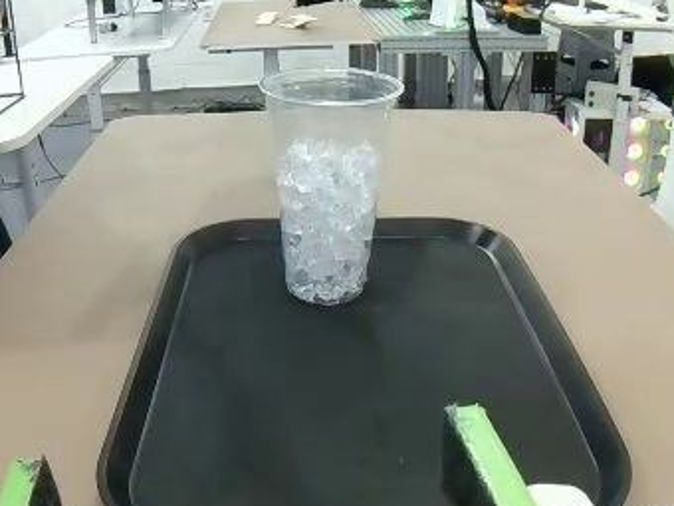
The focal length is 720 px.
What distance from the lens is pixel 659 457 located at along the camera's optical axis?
1.184 ft

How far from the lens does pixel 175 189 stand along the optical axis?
26.97 inches

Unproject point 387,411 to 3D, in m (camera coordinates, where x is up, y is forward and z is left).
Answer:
(-0.088, 0.397, -0.030)

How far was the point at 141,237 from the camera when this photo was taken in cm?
59.0

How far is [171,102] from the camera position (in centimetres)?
377.6

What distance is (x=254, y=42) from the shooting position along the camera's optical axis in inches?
83.77

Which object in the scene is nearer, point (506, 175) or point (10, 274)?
point (10, 274)

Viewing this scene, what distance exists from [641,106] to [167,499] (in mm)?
2720

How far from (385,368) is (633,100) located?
2500mm

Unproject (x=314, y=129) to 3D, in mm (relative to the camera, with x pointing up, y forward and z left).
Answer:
(74, 427, 13)

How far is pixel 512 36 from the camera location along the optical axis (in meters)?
2.322

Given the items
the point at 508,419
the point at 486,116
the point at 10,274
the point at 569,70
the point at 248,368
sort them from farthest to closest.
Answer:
the point at 569,70 > the point at 486,116 > the point at 10,274 > the point at 248,368 > the point at 508,419

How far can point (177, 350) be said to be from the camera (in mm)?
446

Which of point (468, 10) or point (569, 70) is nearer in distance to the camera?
point (468, 10)

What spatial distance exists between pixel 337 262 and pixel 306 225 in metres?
0.034

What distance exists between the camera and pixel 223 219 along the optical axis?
625 millimetres

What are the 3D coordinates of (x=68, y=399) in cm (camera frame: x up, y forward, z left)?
(-8.8, 39.6, 15.6)

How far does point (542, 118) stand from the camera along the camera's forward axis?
2.983ft

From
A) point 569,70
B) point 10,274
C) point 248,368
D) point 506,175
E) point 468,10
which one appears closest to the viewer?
point 248,368

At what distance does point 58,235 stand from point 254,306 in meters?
0.218

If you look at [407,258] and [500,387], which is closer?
[500,387]

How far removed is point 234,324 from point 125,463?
148 millimetres

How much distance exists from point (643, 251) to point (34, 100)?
2.882ft
